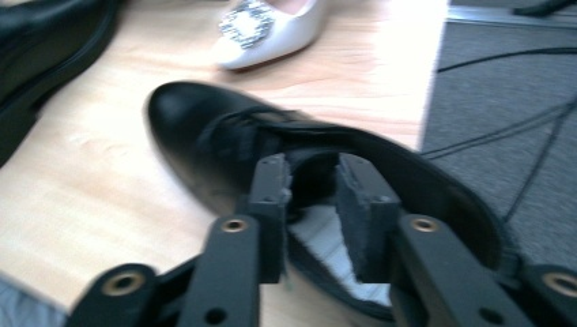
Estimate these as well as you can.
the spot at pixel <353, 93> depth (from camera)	27.0cm.
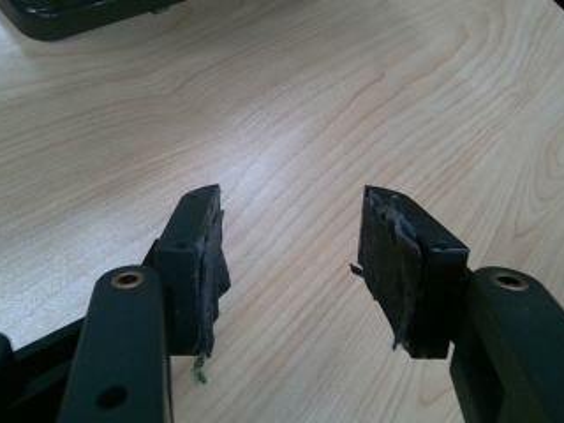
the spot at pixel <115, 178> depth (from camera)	15.1cm.
